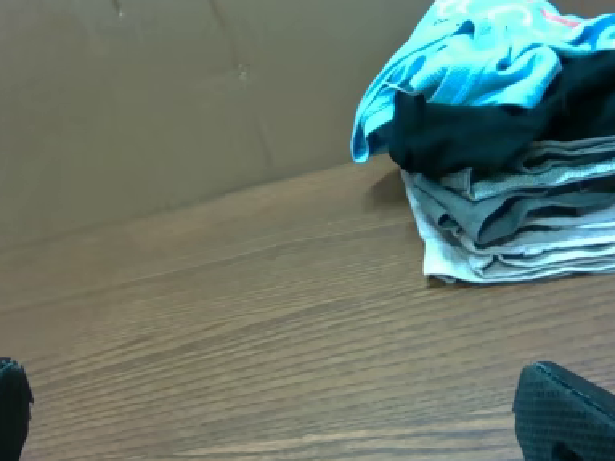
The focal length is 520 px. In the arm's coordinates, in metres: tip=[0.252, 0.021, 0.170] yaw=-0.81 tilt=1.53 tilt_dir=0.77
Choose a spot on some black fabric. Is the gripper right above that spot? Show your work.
Black fabric: pixel (609, 87)
Spot straight below the gripper: below the image
Gap right in the image ≈ 0.206 m
Gap up in the image ≈ 0.268 m
Image right, in the arm's axes = (cos(yaw), sin(yaw)) = (cos(-0.81), sin(-0.81)) = (0.689, -0.724)
Image up, in the arm's axes = (-sin(yaw), cos(yaw)) = (0.724, 0.689)
Move = gap right · image right + gap up · image up = 0.206 · (0.689, -0.724) + 0.268 · (0.724, 0.689) = (0.336, 0.036) m
Goal = tip + move = (0.252, 0.021) + (0.336, 0.036) = (0.588, 0.057) m
Length of the move = √(0.336² + 0.036²) = 0.338 m
Lined up (within 0.02 m)? 0.338 ≥ 0.02, so no
